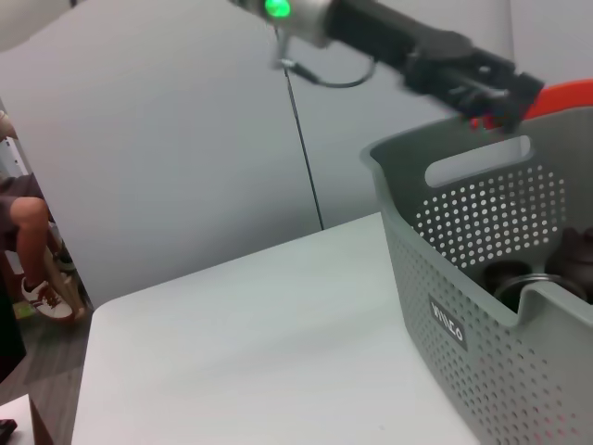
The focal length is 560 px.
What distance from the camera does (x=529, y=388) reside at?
1.044 ft

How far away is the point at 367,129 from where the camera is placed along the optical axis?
34.21 inches

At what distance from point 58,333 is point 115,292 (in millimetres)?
1430

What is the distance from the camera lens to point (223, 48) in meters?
0.788

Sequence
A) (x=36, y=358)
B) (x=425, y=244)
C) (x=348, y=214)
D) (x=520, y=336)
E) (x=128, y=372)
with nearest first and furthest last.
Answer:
(x=520, y=336) < (x=425, y=244) < (x=128, y=372) < (x=348, y=214) < (x=36, y=358)

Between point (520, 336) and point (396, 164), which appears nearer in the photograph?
point (520, 336)

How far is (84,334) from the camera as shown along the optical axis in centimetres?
209.2

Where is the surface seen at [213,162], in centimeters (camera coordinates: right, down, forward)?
(-13.3, -9.6, 84.7)

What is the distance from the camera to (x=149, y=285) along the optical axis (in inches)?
35.57

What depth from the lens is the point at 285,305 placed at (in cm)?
67.1

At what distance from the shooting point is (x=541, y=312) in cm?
27.2

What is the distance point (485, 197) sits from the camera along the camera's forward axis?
0.578 meters

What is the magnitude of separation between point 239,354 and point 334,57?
0.454 m

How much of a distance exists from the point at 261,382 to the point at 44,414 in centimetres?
142.5

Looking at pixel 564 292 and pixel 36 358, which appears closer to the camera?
pixel 564 292

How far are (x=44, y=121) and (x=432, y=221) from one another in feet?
1.807

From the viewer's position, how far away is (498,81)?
0.434 metres

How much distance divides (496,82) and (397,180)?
0.138 meters

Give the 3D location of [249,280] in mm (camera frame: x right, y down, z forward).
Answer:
(-70, 73, 751)

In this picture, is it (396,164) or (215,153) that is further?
(215,153)

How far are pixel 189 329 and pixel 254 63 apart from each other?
1.261 feet

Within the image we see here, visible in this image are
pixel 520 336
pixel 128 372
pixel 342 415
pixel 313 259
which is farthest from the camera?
pixel 313 259

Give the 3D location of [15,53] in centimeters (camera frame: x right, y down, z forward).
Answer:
(-37.7, -22.7, 74.5)
